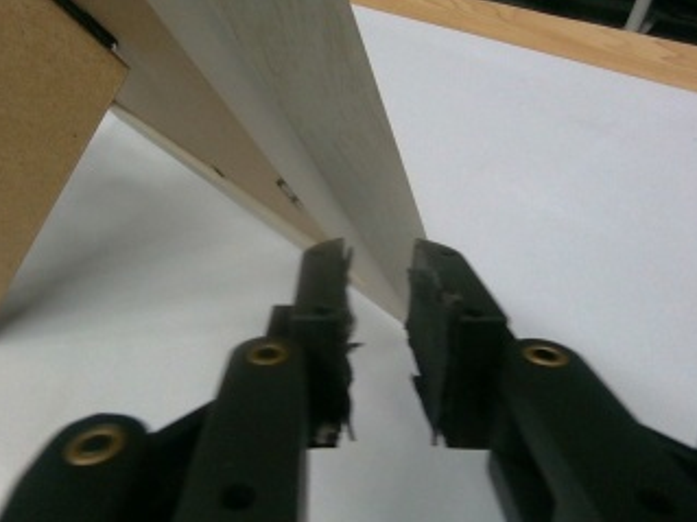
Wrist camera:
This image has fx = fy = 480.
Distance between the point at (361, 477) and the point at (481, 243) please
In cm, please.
12.0 centimetres
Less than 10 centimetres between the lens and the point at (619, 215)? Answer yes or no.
no
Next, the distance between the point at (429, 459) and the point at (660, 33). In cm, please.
185.2 centimetres
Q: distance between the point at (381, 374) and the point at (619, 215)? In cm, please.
14.4 centimetres
